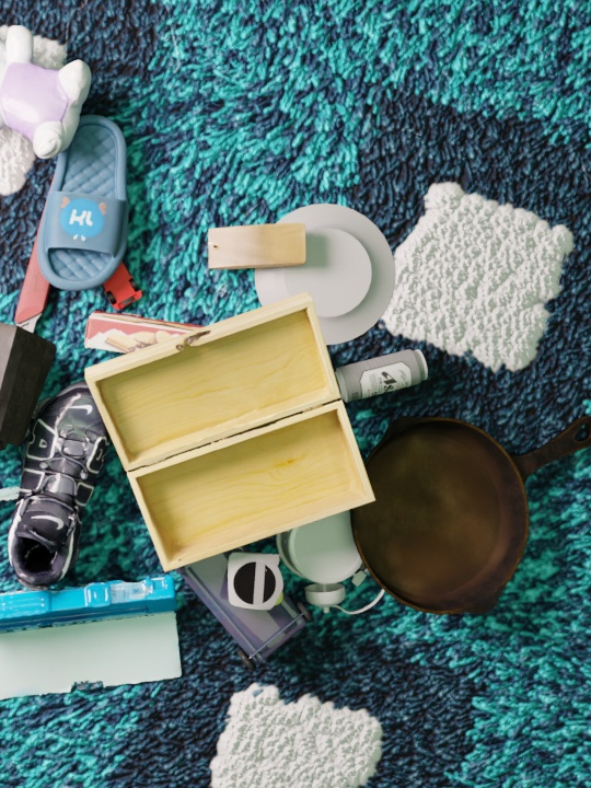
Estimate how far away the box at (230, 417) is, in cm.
108.5
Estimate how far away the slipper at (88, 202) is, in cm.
117.0
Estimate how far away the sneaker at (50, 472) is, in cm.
113.4
